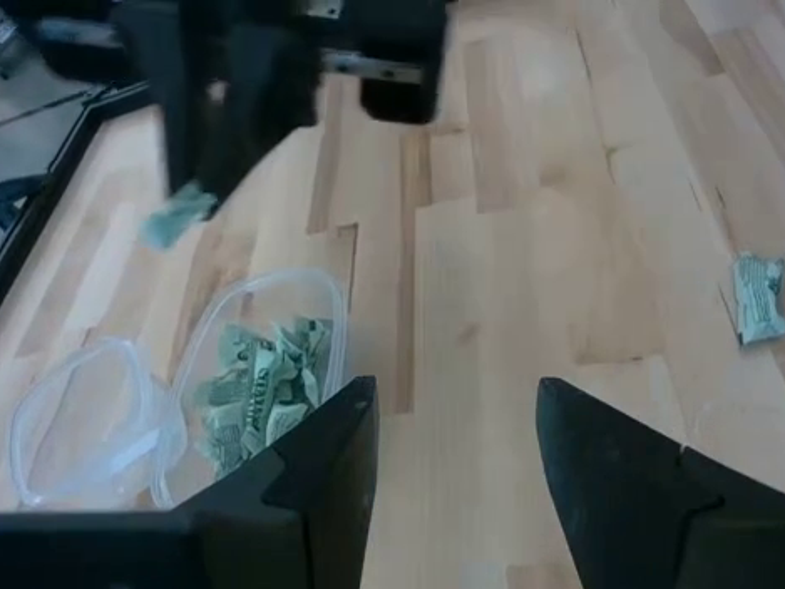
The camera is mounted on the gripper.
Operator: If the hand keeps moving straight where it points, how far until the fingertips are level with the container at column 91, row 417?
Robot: approx. 22.8 cm
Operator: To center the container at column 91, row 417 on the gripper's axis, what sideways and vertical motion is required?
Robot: left by 23.3 cm / down by 14.5 cm
